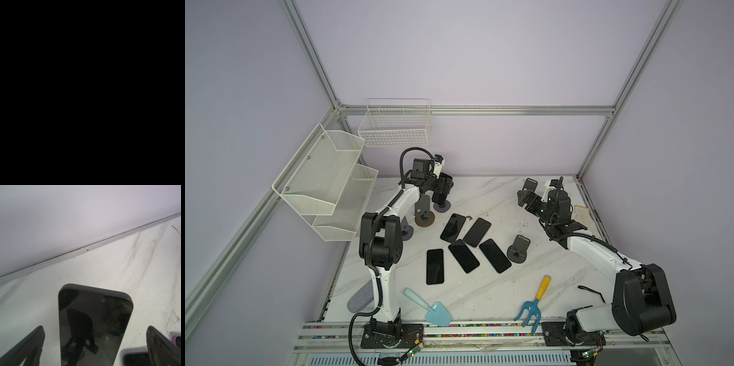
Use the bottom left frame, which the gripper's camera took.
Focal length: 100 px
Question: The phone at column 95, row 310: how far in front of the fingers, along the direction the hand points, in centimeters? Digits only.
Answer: 1.2

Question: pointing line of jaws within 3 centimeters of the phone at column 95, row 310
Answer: yes

